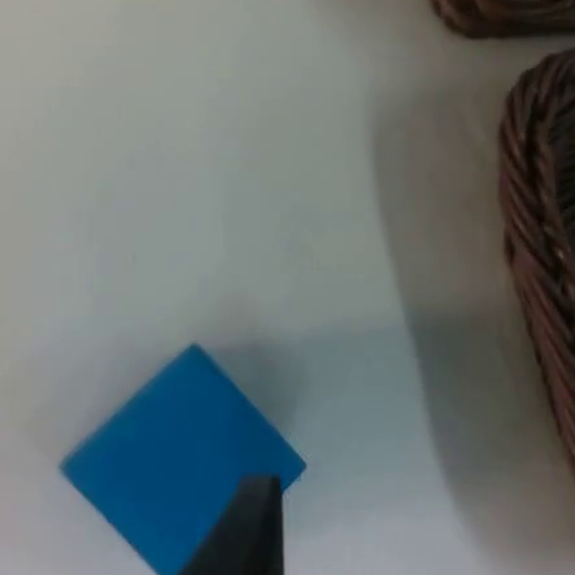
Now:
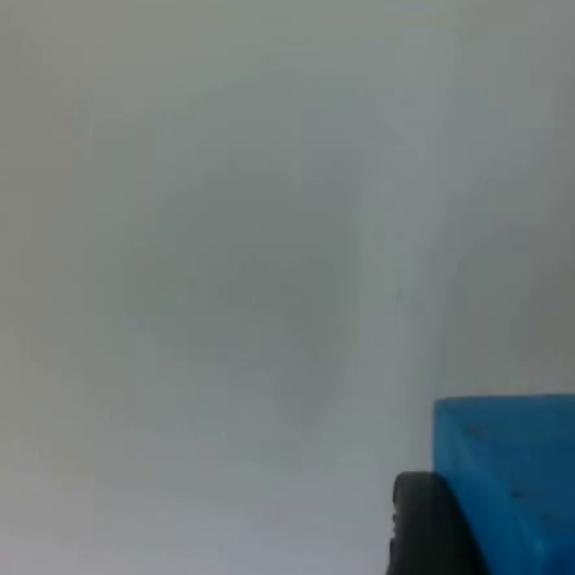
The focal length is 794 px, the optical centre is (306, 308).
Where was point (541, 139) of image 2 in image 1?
[253, 26]
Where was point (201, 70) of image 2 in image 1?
out of view
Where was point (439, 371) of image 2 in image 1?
[239, 253]
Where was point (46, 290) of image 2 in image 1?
out of view
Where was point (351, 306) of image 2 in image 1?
[141, 229]
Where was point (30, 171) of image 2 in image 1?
out of view
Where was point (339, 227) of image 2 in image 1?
[104, 168]
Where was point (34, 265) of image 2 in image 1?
out of view
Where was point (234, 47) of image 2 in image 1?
out of view
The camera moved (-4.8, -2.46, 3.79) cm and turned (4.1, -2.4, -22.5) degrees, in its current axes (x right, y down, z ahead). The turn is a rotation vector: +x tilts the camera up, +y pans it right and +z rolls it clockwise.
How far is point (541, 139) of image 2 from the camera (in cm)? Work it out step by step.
Same point in image 1: (253, 26)
Lens distortion: small
Without the rotation = (253, 26) rotated by (-4.1, 2.4, 22.5) degrees = (385, 94)
Disparity in x = 385 - 541 = -156 px
Pixels from centre = 385 - 306 = 79 px
Depth = (focal length * move right - pixels from centre * move ahead) / disparity = (794 * (-4.8) - 79 * 3.79) / (-156) = (-3811.2 - 299.41) / (-156) = -4110.61 / (-156) = 26.4 cm
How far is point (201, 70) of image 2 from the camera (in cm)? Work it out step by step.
Same point in image 1: out of view, so can't triangulate
Depth by eye ~ 23.3 cm
